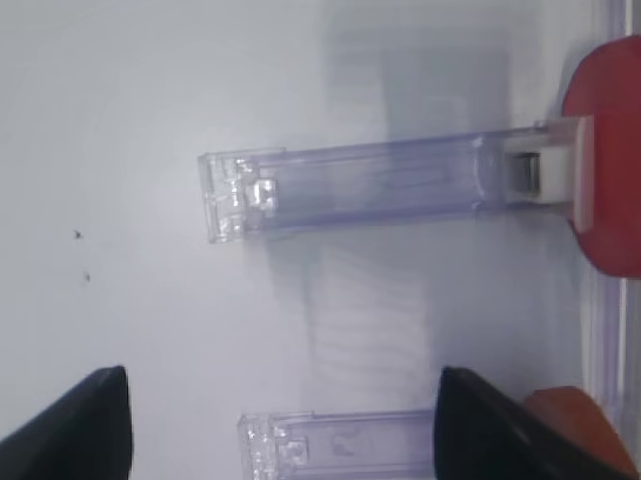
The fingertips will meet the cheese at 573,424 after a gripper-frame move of 0.10 m right, 0.06 m down and 0.06 m forward.
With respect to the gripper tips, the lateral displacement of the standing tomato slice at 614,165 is 0.11 m right.
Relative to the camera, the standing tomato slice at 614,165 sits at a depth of 0.19 m.
